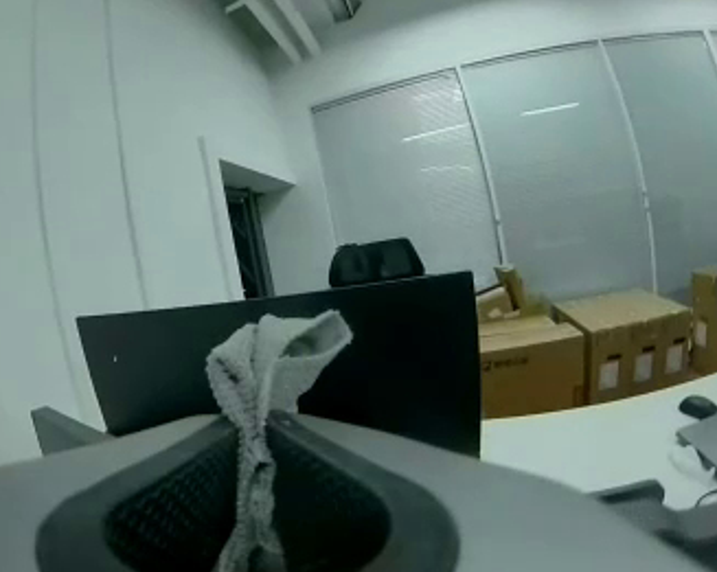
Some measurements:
Tell me the distance between the camera and pixel x=196, y=213.
a) 179.1 inches b) 49.5 inches c) 94.2 inches
b)
Distance between pixel x=533, y=303 and pixel x=196, y=213 please
a) 44.1 inches b) 175.5 inches c) 88.0 inches
c)
Is pixel x=156, y=161 in front of pixel x=62, y=104, as seen from the camera?
a) Yes b) No
b)
Camera distance of pixel x=533, y=303?
a) 92.6 inches b) 51.2 inches
a)
Which is the more distant of pixel x=329, y=185 and pixel x=474, y=318?
a) pixel x=474, y=318 b) pixel x=329, y=185
b)
Can you tell how far pixel x=47, y=353 is from the camera?
a) 6.6 inches b) 12.2 inches c) 22.6 inches d) 41.7 inches
c)
